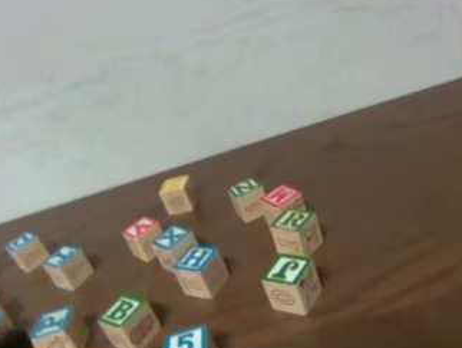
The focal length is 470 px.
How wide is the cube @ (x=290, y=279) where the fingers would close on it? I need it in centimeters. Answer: Around 4.1 cm across.
